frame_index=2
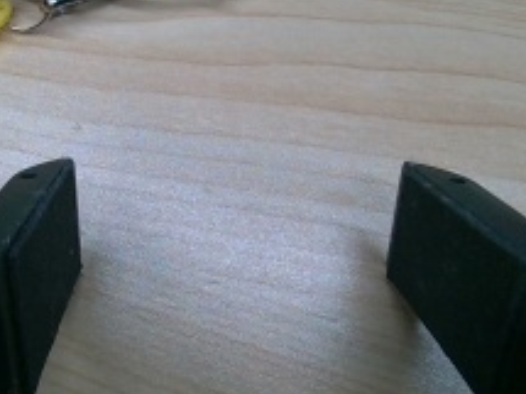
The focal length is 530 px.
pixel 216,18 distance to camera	13.8 centimetres.
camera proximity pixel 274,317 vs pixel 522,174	Pixel 274,317.
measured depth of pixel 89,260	10.4 centimetres.
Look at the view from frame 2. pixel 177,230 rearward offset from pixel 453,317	2.9 centimetres.
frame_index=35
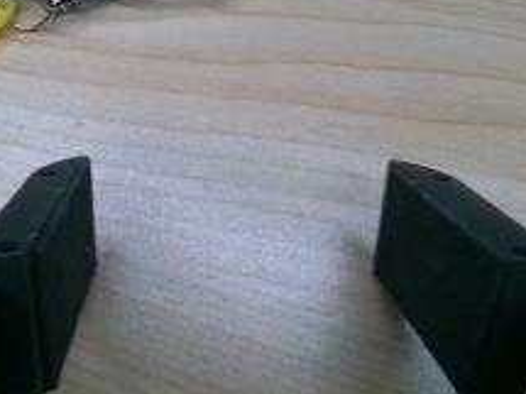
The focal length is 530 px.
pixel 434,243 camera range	8.2 centimetres.
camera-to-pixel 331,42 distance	14.0 centimetres.
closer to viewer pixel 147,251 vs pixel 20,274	Pixel 20,274.
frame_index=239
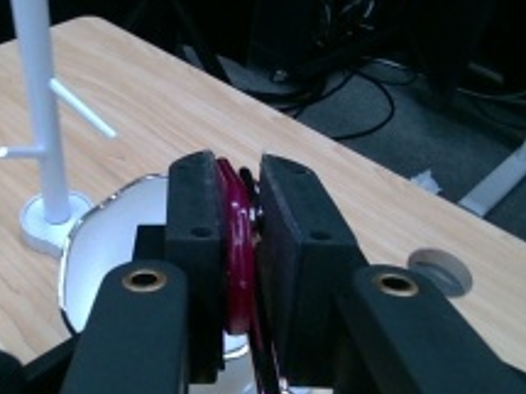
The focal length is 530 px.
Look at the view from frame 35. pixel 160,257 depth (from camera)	10.7 centimetres.
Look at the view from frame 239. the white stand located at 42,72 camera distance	31.3 centimetres.
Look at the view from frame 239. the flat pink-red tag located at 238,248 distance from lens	9.3 centimetres.
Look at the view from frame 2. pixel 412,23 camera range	14.5 centimetres.
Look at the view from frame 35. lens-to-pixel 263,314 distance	10.5 centimetres.
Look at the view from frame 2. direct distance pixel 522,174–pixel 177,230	7.8 centimetres.
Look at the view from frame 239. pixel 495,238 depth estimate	47.9 centimetres.
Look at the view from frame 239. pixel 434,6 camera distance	174.9 centimetres.
